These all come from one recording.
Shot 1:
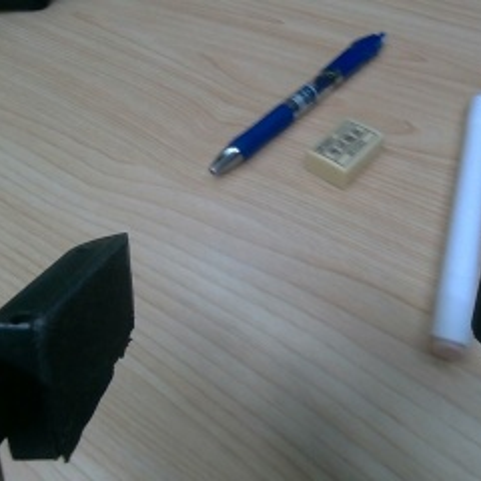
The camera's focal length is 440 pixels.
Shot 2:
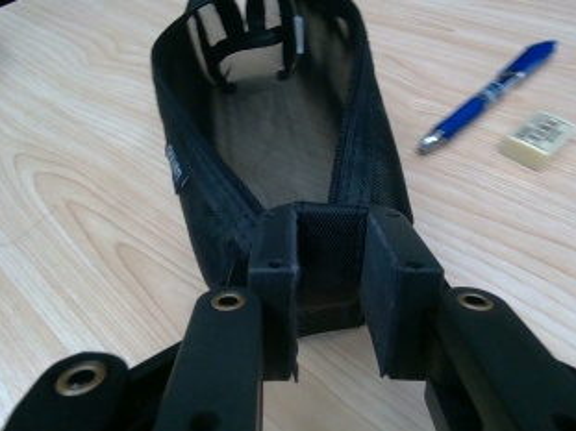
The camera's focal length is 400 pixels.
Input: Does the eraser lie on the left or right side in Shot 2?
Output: Right.
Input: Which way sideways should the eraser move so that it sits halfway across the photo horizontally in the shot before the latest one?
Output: Left.
